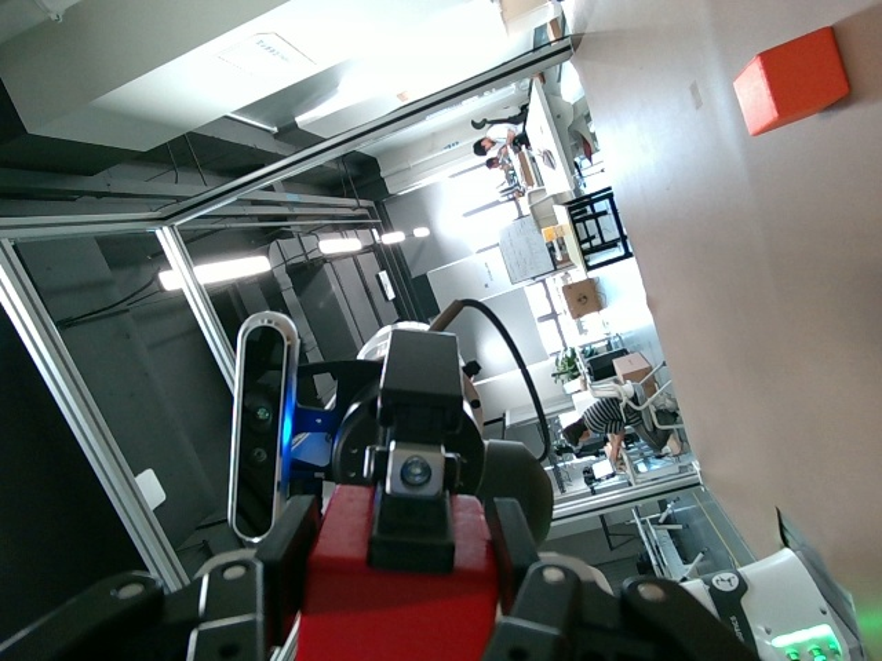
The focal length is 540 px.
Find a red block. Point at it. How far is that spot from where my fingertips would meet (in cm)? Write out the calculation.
Where the fingertips would meet: pixel (409, 526), depth: about 16.4 cm
Red block: pixel (794, 79), depth: about 36.8 cm
Ahead = object depth - fingertip depth = 36.8 - 16.4 = 20.4 cm
Right of the fingertips: about 25.4 cm
Down from the fingertips: about -23.7 cm
Total distance = sqrt(ahead^2 + right^2 + down^2) = sqrt(20.4^2 + 25.4^2 + (-23.7)^2) = 40.3 cm
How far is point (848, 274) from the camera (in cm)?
43.4
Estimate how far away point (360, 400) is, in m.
0.263
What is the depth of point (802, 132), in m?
0.433
